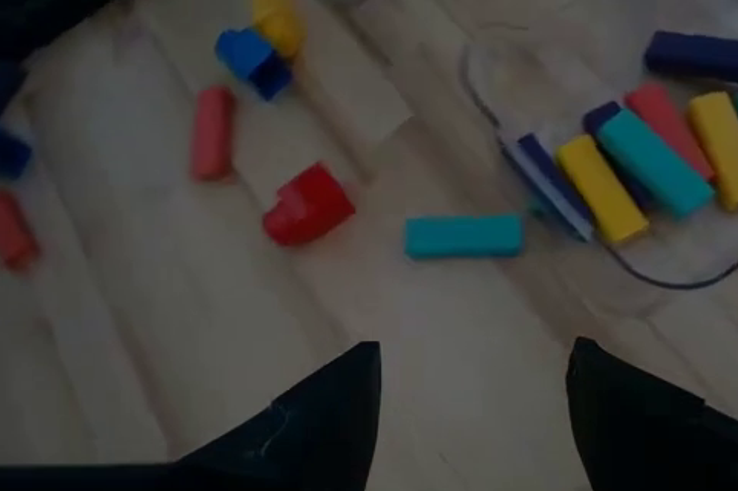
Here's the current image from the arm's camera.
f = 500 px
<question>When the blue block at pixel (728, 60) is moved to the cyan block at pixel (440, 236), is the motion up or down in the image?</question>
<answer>Down</answer>
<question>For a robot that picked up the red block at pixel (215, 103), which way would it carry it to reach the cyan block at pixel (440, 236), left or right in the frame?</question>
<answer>Right</answer>
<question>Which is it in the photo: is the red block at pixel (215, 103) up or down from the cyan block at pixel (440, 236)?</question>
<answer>Up</answer>
